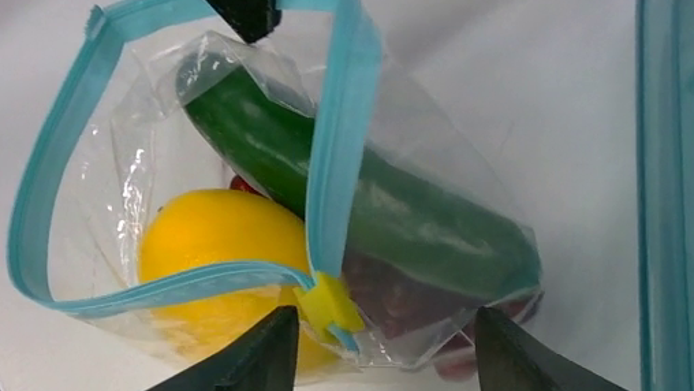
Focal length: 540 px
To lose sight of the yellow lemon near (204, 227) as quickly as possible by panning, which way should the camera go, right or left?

right

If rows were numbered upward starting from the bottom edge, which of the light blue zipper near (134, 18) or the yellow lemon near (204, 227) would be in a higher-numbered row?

the light blue zipper

